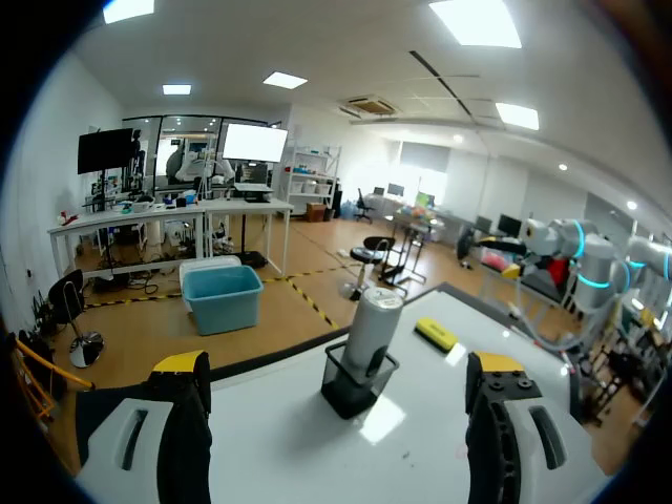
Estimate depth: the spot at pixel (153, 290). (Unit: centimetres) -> 146
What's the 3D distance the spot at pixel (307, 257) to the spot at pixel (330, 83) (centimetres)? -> 279
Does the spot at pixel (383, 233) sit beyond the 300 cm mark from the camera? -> Yes.
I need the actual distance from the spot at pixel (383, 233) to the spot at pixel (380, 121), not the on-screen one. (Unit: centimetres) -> 260
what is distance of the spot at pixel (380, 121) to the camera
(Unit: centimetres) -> 423
